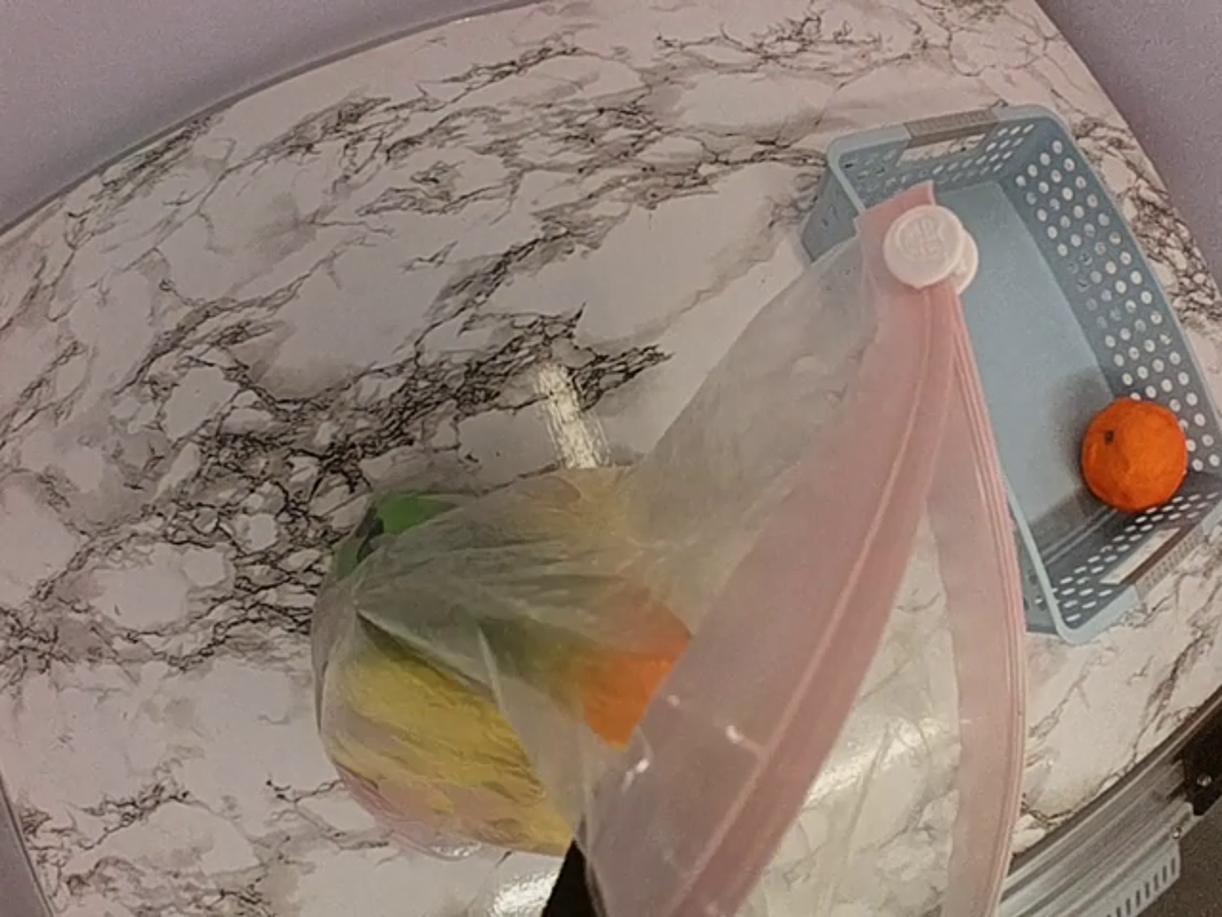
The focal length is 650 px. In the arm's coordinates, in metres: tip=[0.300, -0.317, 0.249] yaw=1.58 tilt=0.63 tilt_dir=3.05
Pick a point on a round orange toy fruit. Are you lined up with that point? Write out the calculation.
Round orange toy fruit: at (1135, 447)
Spot straight below the gripper: (596, 662)
Gap right in the image ≈ 0.324 m
Gap up in the image ≈ 0.104 m
Image right, in the arm's axes = (cos(yaw), sin(yaw)) = (cos(1.58), sin(1.58)) = (-0.009, 1.000)
Image up, in the arm's axes = (-sin(yaw), cos(yaw)) = (-1.000, -0.009)
Move = gap right * image right + gap up * image up = 0.324 * (-0.009, 1.000) + 0.104 * (-1.000, -0.009) = (-0.107, 0.323) m
Goal = tip + move = (0.300, -0.317) + (-0.107, 0.323) = (0.193, 0.006) m
Distance to move = sqrt((-0.107)^2 + 0.323^2) = 0.340 m
Lined up (within 0.02 m)? 0.340 >= 0.02, so no
